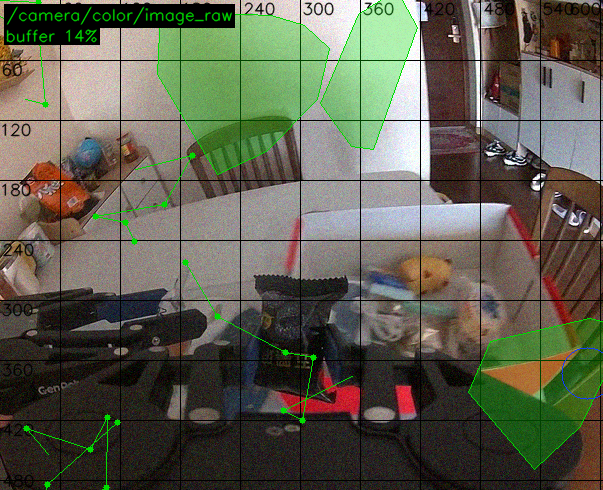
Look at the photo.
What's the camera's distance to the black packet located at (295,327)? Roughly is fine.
13 cm, roughly.
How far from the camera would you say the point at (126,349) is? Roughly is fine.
It's roughly 11 cm from the lens.
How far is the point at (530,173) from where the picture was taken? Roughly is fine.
Roughly 190 cm.
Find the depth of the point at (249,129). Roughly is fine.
Its depth is about 116 cm.
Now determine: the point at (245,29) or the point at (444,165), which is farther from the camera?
The point at (444,165) sits farther back.
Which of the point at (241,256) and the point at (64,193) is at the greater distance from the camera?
The point at (64,193) is the more distant one.
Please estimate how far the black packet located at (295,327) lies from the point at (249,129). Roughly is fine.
They're about 118 cm apart.
